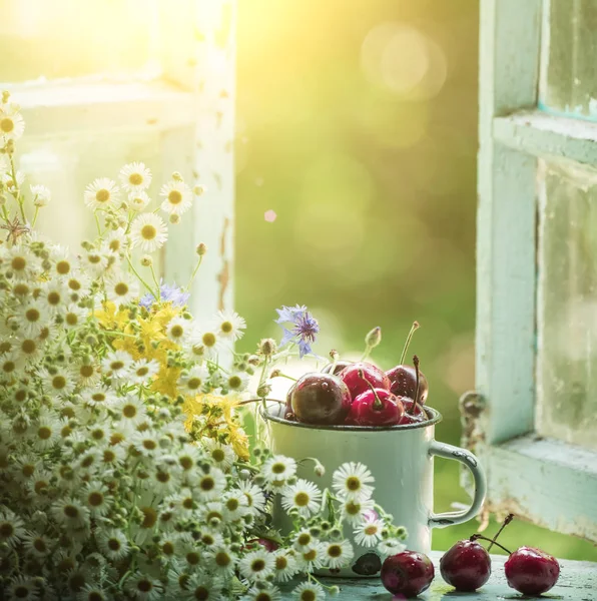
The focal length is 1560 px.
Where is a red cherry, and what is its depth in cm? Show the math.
Position in the image: (531, 571)
Edges: (504, 566), (559, 575)
Size in pixels = √((559 − 504)² + (575 − 566)²) = 56 px
True size ≈ 2.6 cm
Distance = focal length × true size ÷ size in pixels = 1560 × 2.6 ÷ 56 = 72.4 cm
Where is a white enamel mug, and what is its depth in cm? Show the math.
Position in the image: (388, 470)
Edges: (267, 432), (478, 510)
Size in pixels = √((478 − 267)² + (510 − 432)²) = 225 px
True size ≈ 10.7 cm
Distance = focal length × true size ÷ size in pixels = 1560 × 10.7 ÷ 225 = 74.2 cm
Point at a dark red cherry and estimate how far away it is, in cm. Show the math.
Position in the image: (321, 399)
Edges: (290, 396), (351, 402)
Size in pixels = √((351 − 290)² + (402 − 396)²) = 61 px
True size ≈ 2.8 cm
Distance = focal length × true size ÷ size in pixels = 1560 × 2.8 ÷ 61 = 71.6 cm
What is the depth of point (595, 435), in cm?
87.6
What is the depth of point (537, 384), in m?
0.917
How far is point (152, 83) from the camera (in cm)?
99.7
